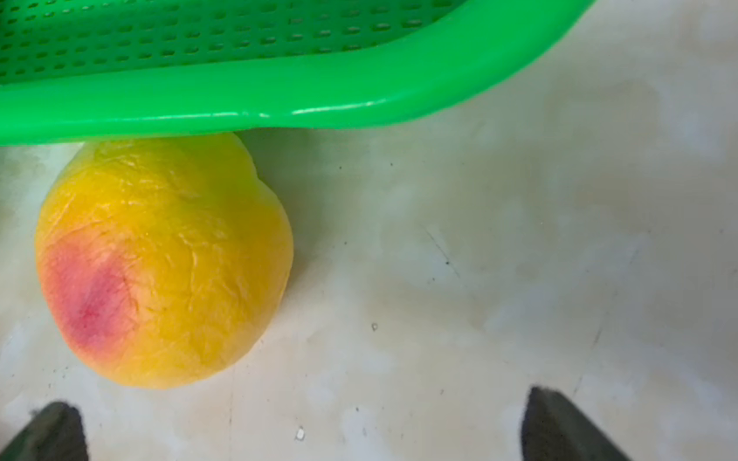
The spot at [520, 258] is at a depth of 20.0 centimetres.
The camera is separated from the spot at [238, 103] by 12.5 centimetres.
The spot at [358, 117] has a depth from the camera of 12.1 centimetres.
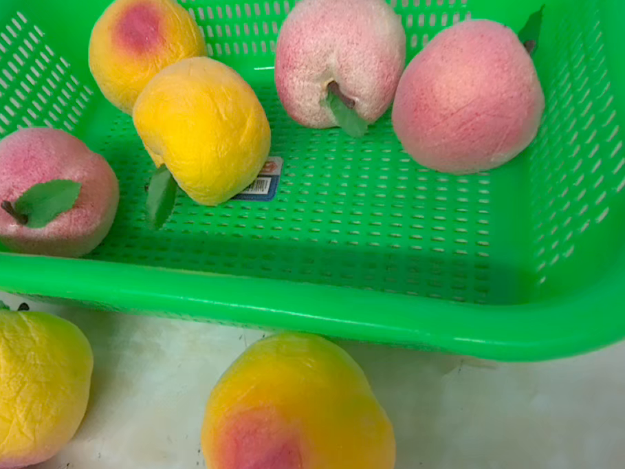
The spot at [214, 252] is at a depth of 28.7 centimetres.
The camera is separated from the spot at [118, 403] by 24.4 centimetres.
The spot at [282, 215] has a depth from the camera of 29.5 centimetres.
